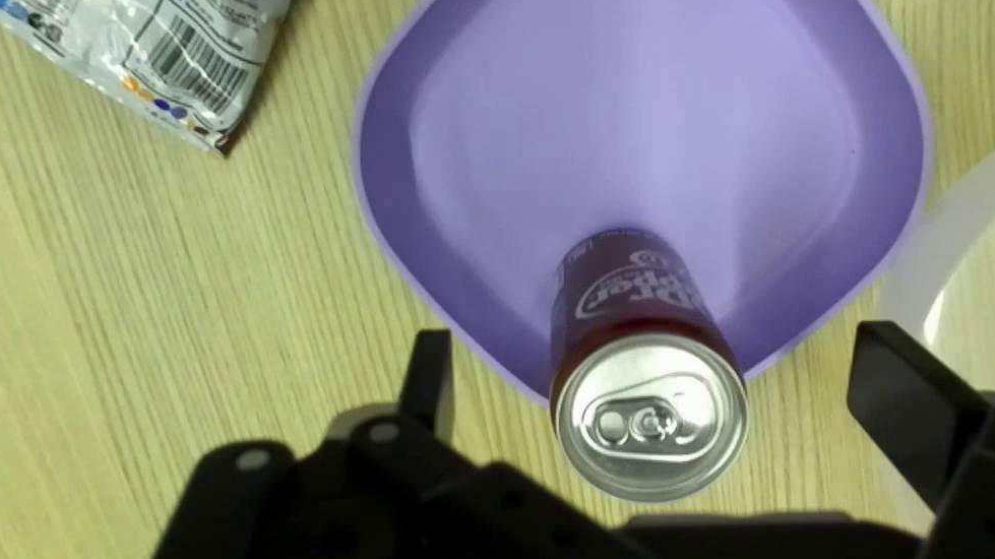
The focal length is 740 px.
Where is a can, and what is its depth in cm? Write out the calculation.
Pixel: (648, 387)
Edges: (550, 410), (717, 327)
Span in pixels = √((717 - 550)² + (410 - 327)²) = 186 px
True span ≈ 5.3 cm
Distance = focal length · true span / span in pixels = 740 · 5.3 / 186 = 21.1 cm
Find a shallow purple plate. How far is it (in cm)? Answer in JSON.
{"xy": [643, 74], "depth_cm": 28.2}
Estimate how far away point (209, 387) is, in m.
0.334
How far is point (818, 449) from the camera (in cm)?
32.9
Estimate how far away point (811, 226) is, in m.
0.296
